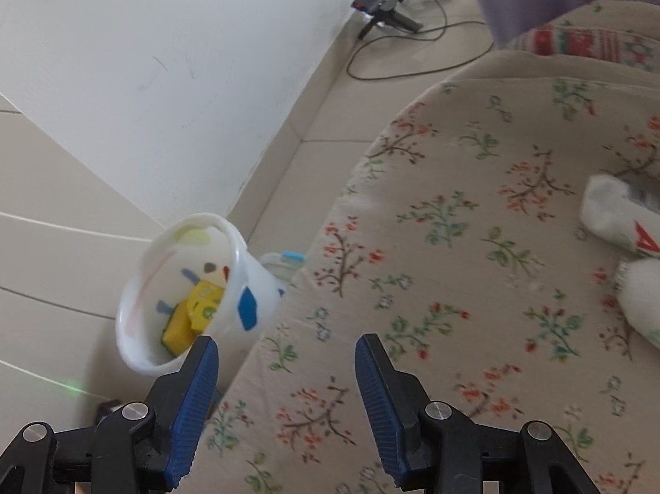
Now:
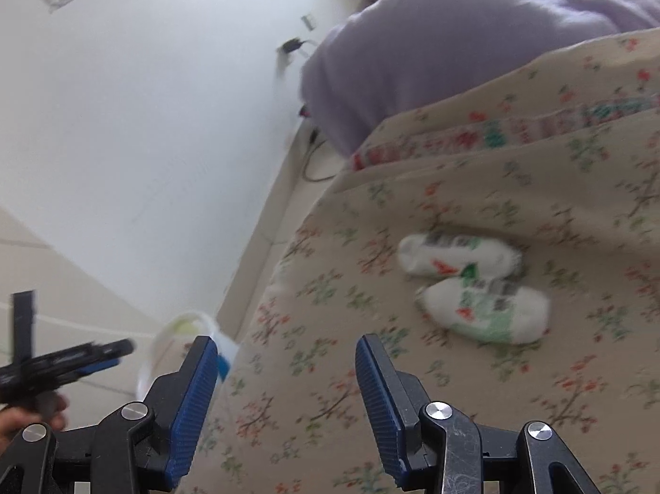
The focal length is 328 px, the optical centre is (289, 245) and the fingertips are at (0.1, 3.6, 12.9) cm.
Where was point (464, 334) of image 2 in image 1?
[658, 347]
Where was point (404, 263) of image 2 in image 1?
[590, 214]
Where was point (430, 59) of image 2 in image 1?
out of view
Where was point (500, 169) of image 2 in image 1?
out of view
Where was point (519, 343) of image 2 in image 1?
out of view
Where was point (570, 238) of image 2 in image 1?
out of view
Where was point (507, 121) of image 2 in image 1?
out of view
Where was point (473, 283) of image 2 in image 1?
out of view
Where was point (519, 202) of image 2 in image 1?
out of view
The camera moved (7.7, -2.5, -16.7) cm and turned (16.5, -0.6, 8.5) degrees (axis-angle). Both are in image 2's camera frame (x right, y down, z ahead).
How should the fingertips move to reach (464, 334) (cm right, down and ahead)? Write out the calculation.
Same point in image 1: (658, 347)
Lens distortion: too large to triangulate
Depth ≈ 25.0 cm
Right of the camera ≈ 15.4 cm
Down from the camera ≈ 7.8 cm
Offset = (right, down, depth) − fingertips = (15.4, 7.8, 25.0) − (0.1, 3.6, 12.9) = (15.3, 4.2, 12.1) cm
Would the fingertips close on that exact spot? no
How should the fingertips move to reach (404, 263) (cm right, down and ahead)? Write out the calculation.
Same point in image 1: (590, 214)
Lens distortion: too large to triangulate
Depth ≈ 30.8 cm
Right of the camera ≈ 11.3 cm
Down from the camera ≈ 1.7 cm
Offset = (right, down, depth) − fingertips = (11.3, 1.7, 30.8) − (0.1, 3.6, 12.9) = (11.2, -1.9, 17.9) cm
Would the fingertips close on that exact spot? no
